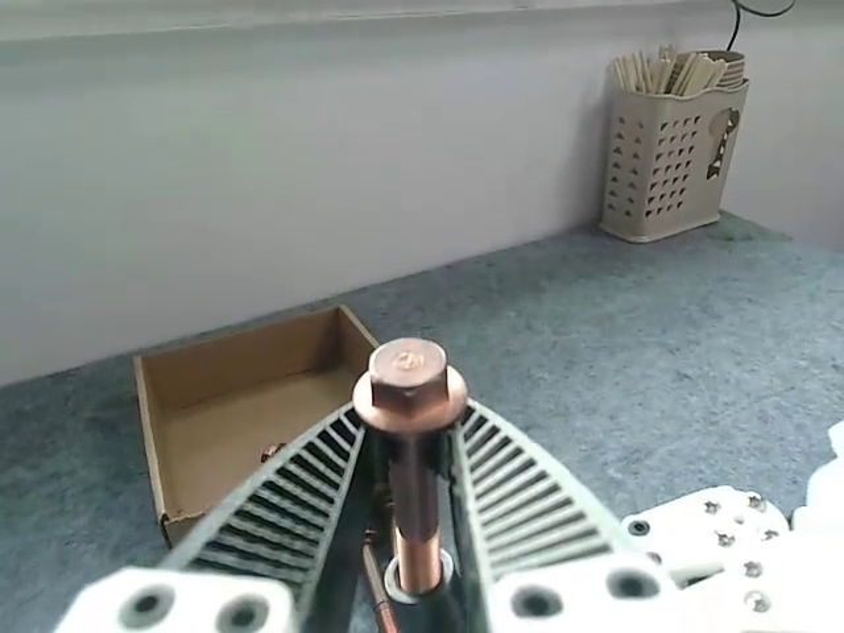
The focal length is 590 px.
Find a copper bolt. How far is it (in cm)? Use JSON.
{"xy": [412, 396], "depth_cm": 11.2}
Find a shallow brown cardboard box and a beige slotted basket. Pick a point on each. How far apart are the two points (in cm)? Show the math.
Shallow brown cardboard box: at (220, 398), depth: about 43.6 cm
Beige slotted basket: at (673, 144), depth: about 61.5 cm
Difference in the image plane: about 46.9 cm
Depth difference = 61.5 - 43.6 = 17.9 cm
Distance = sqrt(difference in the image plane^2 + depth difference^2) = sqrt(46.9^2 + 17.9^2) = 50.2 cm
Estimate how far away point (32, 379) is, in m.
0.464
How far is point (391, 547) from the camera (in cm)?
32.2
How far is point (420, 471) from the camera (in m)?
0.119
